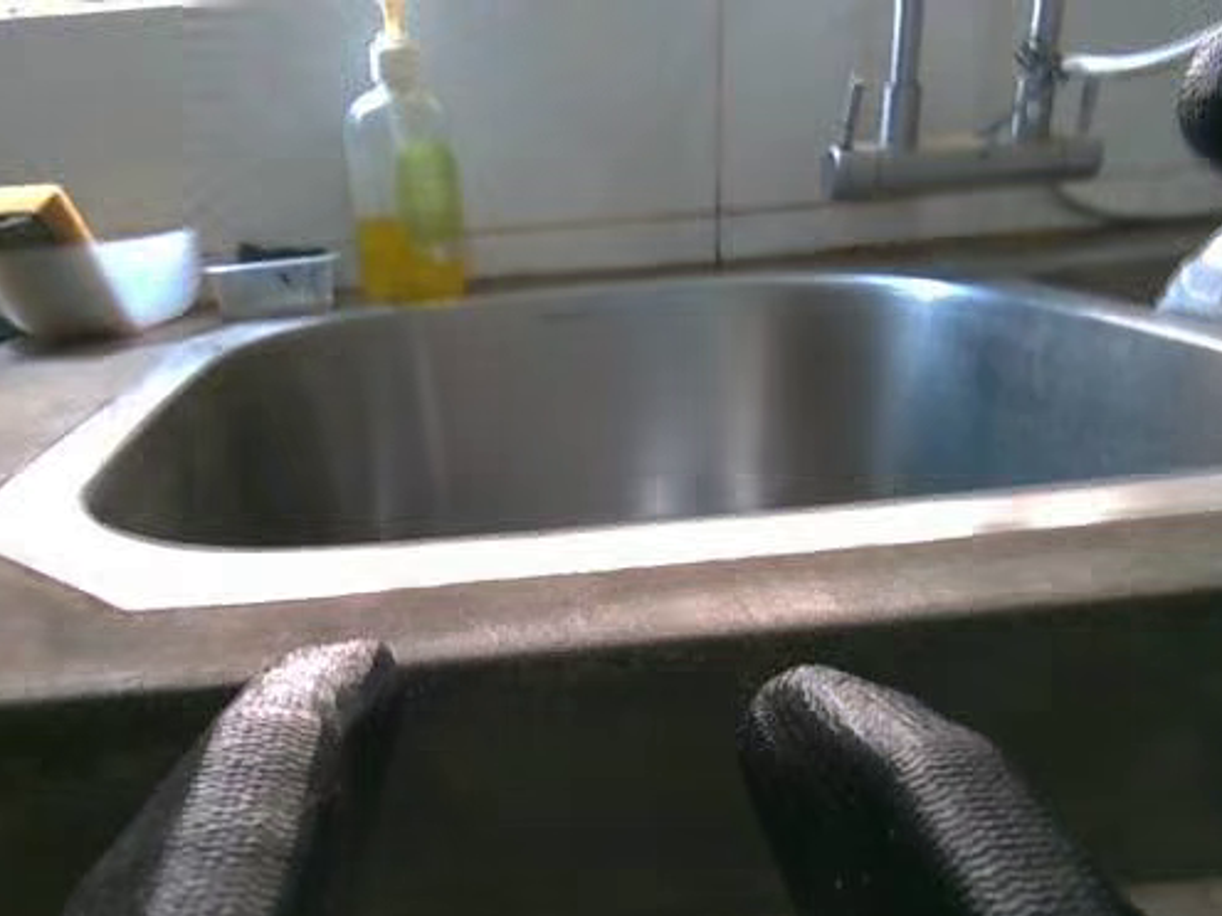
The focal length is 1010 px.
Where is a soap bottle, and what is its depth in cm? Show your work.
Position in the image: (403, 181)
Edge pixels: (346, 156), (452, 148)
Size in the image = sqrt((452 - 346)^2 + (156 - 148)^2) = 106 px
Physical size: about 6.7 cm
Distance from the camera = focal length * physical size / size in the image = 1010 * 6.7 / 106 = 63.8 cm
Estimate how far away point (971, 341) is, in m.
0.555
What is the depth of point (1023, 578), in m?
0.199
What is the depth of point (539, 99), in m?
0.663
